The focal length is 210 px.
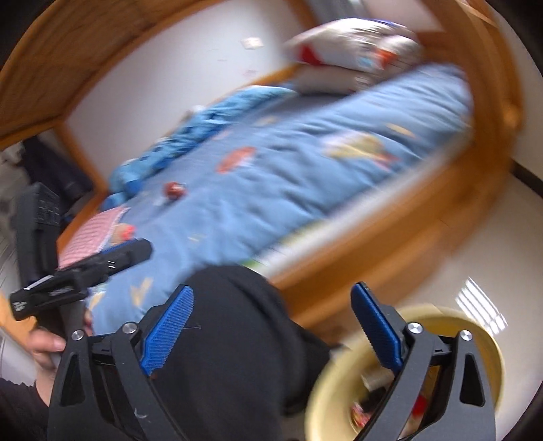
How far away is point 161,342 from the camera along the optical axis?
71 millimetres

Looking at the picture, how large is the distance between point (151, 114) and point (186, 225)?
128.8 cm

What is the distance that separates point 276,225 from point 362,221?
12.9 cm

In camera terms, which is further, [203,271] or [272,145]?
[272,145]

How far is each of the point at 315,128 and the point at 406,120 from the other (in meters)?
0.219

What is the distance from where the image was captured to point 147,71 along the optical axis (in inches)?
37.80

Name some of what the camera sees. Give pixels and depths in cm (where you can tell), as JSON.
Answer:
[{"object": "crumpled blue blanket", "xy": [190, 135], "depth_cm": 114.9}, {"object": "floor", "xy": [475, 244]}, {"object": "pale yellow round plastic bin", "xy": [481, 325]}]

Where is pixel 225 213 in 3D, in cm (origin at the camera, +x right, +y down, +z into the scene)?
(-8.3, -2.5, 37.4)

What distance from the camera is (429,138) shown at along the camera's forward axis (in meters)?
0.262

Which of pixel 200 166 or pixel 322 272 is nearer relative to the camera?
pixel 322 272

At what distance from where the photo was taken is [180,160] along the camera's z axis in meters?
1.121

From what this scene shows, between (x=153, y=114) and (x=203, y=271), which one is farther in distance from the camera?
(x=153, y=114)

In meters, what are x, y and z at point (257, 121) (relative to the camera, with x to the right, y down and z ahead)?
(-0.063, -0.508, 0.901)

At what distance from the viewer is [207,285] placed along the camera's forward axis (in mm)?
199

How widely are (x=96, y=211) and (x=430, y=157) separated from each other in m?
1.722

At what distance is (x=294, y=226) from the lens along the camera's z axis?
30.2 cm

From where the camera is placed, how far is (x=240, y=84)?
48.16 inches

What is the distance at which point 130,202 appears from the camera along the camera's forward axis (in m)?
1.078
